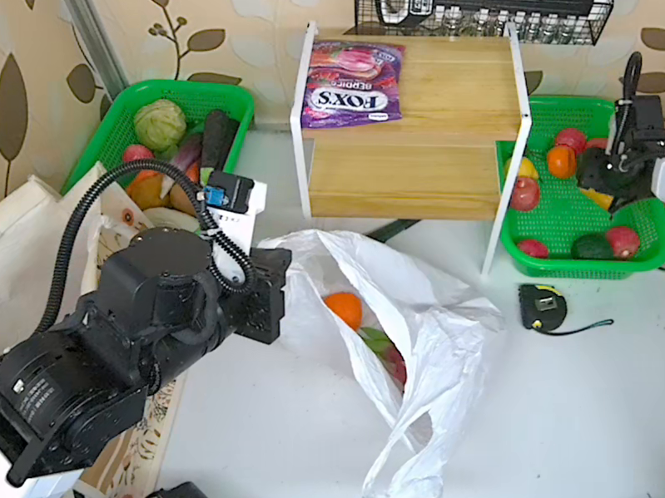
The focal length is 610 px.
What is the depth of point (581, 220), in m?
1.08
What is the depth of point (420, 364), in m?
0.72
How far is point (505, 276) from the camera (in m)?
1.01
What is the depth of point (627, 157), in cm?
79.2
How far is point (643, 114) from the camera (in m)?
0.83
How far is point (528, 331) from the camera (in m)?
0.94
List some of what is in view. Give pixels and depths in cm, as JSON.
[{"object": "purple Fox's candy bag", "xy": [346, 81], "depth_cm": 78.8}, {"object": "white wooden two-tier shelf", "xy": [381, 127], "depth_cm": 76.8}]
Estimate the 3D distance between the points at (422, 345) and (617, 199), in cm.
39.6
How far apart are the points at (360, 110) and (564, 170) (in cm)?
49.0
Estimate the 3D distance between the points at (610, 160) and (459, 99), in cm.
21.9
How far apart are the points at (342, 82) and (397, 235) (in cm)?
36.1
